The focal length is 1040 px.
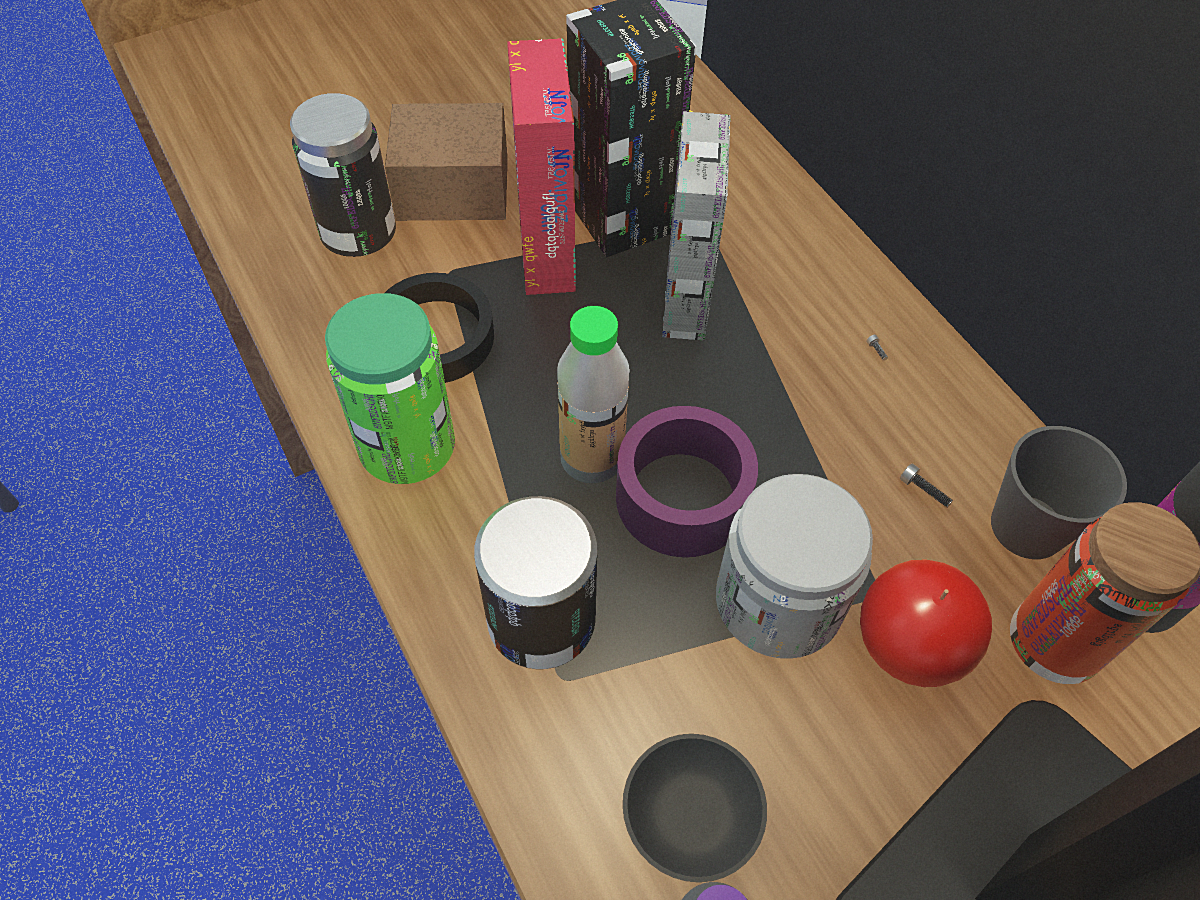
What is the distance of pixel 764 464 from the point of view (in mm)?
786

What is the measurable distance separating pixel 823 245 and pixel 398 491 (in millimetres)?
427

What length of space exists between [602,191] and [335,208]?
0.22 meters

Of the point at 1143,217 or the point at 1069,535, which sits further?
the point at 1143,217

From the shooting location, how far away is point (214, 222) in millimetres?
914

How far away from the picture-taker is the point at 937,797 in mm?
644

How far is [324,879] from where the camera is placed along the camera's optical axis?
1.40m

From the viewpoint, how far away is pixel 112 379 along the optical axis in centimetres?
184.6

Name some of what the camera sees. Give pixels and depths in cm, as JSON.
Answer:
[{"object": "cup", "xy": [1059, 485], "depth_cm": 74.9}]

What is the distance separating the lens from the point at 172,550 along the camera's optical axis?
1.67 meters

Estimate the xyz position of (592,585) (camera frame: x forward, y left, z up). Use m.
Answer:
(0.636, 0.005, -0.083)

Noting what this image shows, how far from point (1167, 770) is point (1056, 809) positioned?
0.22m

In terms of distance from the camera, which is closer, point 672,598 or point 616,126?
point 672,598

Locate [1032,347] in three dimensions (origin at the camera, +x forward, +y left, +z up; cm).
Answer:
(113.0, -47.0, 11.1)

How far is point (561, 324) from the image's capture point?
0.86 m

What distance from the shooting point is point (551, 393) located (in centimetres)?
81.9

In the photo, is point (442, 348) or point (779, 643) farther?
point (442, 348)

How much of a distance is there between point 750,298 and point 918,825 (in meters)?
0.43
